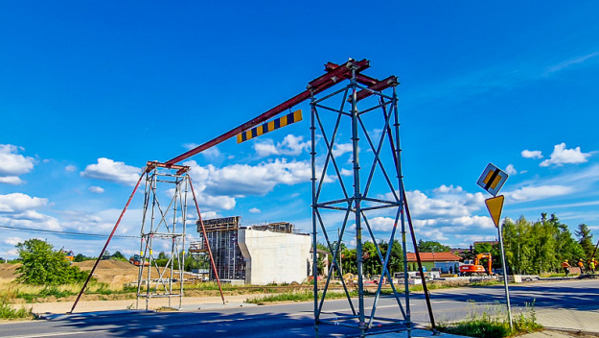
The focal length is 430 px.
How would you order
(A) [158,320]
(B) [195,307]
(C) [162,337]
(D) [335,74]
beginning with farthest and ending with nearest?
1. (B) [195,307]
2. (A) [158,320]
3. (C) [162,337]
4. (D) [335,74]

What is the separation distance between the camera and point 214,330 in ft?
38.9

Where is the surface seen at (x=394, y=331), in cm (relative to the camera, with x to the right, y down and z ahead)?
(184, 316, 832)

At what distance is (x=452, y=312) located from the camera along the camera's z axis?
14.7 m

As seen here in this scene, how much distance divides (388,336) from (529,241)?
169ft

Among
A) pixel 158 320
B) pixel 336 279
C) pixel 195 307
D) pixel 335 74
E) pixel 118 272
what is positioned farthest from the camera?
pixel 118 272

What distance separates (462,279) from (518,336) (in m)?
39.0

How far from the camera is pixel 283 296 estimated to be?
24197 mm

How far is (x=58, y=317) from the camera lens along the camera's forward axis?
612 inches

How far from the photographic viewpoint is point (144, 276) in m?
46.1

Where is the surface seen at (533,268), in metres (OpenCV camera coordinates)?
(28.85, 12.29, 52.82)

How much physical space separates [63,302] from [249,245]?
2760cm

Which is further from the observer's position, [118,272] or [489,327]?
[118,272]

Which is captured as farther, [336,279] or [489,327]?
[336,279]

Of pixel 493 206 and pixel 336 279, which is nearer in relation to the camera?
pixel 493 206

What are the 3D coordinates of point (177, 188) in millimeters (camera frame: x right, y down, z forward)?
(-5148, 850, 18364)

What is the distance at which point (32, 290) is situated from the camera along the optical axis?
87.6 feet

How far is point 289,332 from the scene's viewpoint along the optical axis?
11.3m

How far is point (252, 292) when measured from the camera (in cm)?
3254

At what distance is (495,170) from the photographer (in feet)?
31.4

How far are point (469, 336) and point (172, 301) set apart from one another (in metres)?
18.1

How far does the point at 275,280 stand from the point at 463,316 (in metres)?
38.2

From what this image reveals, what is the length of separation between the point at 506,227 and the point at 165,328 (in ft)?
169
